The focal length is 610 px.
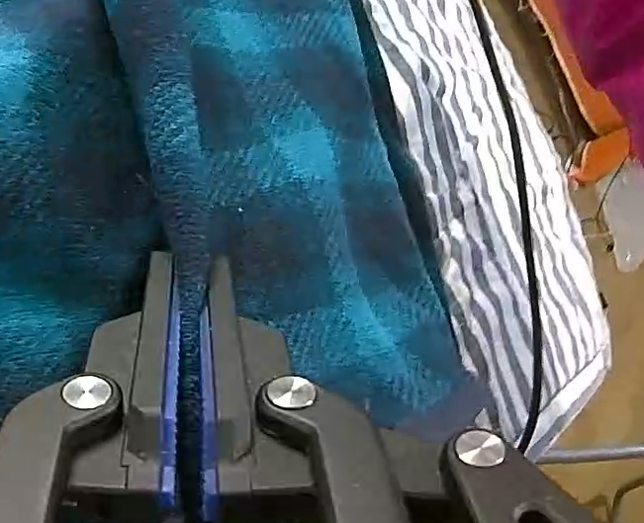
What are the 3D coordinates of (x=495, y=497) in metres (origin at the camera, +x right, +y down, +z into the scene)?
(0.023, 0.030, 0.071)

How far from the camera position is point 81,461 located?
7.5cm

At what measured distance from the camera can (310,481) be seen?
79 millimetres

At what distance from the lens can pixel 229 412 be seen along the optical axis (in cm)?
8.8

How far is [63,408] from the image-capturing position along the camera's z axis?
0.080 m

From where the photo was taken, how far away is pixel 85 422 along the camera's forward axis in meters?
0.078

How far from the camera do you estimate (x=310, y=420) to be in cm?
8.5

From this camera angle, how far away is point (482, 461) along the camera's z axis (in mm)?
77

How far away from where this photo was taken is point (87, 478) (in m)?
0.072

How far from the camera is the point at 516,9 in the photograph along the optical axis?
183.0 cm
